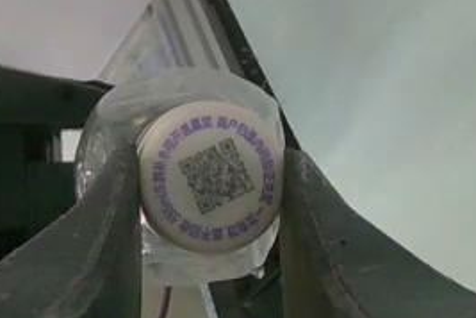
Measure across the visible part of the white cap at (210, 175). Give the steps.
True size ~ 2.8 cm
Edges: (210, 102), (210, 252)
Size in the image = 252 - 102 = 150 px
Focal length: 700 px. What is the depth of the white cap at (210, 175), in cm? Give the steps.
Depth = focal length * true size / size in the image = 700 * 2.8 / 150 = 13.1 cm
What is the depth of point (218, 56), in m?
0.718
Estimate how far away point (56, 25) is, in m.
0.846
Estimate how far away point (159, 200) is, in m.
0.131
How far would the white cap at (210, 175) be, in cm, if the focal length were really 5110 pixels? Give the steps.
Depth = focal length * true size / size in the image = 5110 * 2.8 / 150 = 95.4 cm
